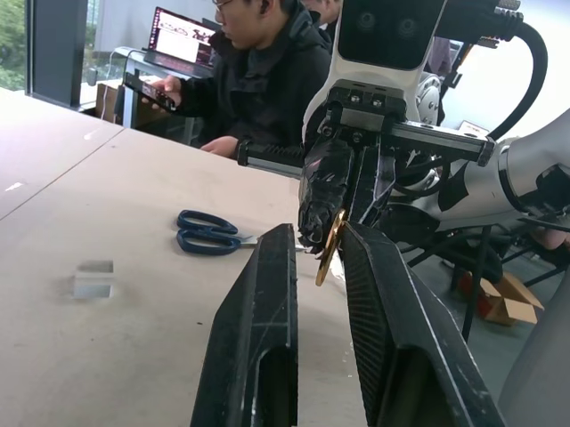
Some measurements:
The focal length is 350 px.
Q: Straight-line distance, pixel (282, 97) to the person at (259, 72)? Roughly is fine. Answer in a sentence.
A: Pixel (282, 97) and the person at (259, 72) sit about 9 cm from each other.
Q: Of the two, the person at (259, 72) and pixel (123, 243), which one is farther back? Answer in a sentence.
A: In terms of distance to the camera, between the person at (259, 72) and pixel (123, 243) the larger belongs to the person at (259, 72).
Q: Between pixel (272, 275) and pixel (491, 205), what's the distance? Roughly is fine. Tell me briefly.
A: distance from pixel (272, 275) to pixel (491, 205) is roughly 28 cm
Q: Give me the range from the camera to pixel (491, 205). Roughly is fine. Tell me briefly.
A: The depth of pixel (491, 205) is 29 cm.
Q: Work out whether pixel (272, 275) or pixel (514, 139) is the more distant one. Answer in a sentence.
A: Of pixel (272, 275) and pixel (514, 139), the one sitting further away is pixel (514, 139).
Q: Compute the depth of pixel (282, 97) in camera coordinates. Roughly is fine. Answer in a sentence.
A: From where the picture was taken, pixel (282, 97) is about 89 cm away.
Q: Which one is closer to the lens, pixel (113, 310) or pixel (407, 125), in this image? Answer in a sentence.
A: Looking at pixel (113, 310) and pixel (407, 125), the camera sits closer to pixel (407, 125).
Q: Can you measure pixel (113, 310) to pixel (123, 243)? Roughly is fine. Answer in a sentence.
A: Measured point to point, pixel (113, 310) and pixel (123, 243) are 9 cm apart.
